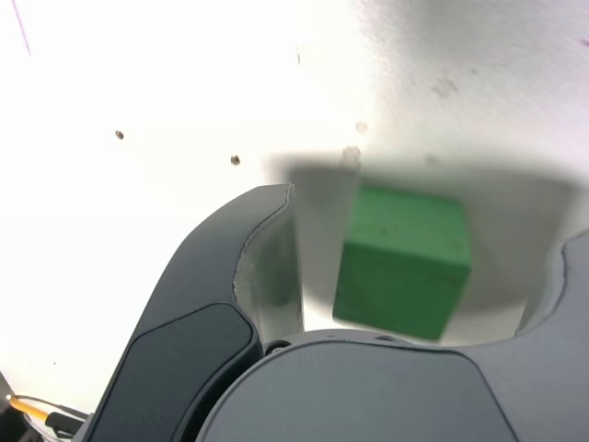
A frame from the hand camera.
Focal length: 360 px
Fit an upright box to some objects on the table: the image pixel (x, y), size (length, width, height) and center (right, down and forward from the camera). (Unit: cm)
- green block: [406, 262], [3.9, 3.4, 4.5], [3.9, 1.2, 13.5] cm

